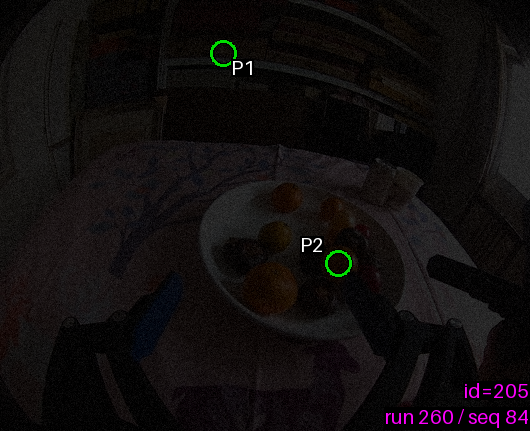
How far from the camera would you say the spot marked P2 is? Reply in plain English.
Depth: 17.7 cm.
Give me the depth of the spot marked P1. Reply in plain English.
Roughly 78.7 cm.
